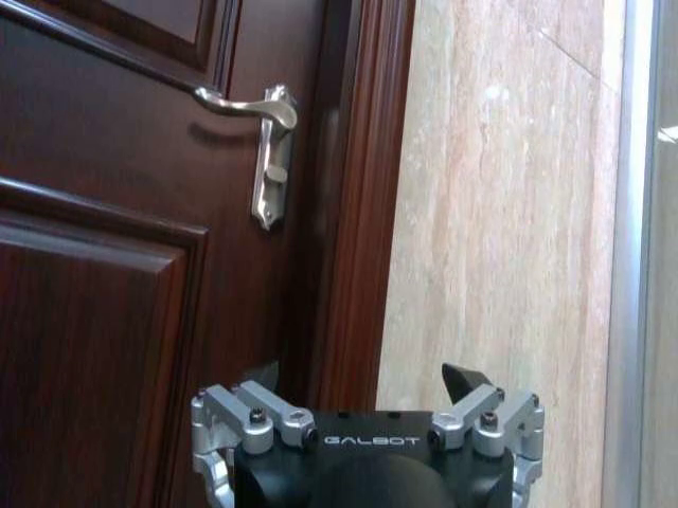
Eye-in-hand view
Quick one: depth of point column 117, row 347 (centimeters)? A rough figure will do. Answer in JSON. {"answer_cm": 37}
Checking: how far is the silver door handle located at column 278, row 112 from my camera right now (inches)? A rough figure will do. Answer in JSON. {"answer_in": 16}
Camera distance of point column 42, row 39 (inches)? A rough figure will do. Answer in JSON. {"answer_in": 14}
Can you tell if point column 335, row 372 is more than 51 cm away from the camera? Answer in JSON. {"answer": false}
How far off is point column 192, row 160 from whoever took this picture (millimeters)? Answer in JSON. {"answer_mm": 409}
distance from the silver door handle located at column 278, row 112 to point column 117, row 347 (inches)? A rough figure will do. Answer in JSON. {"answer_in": 11}
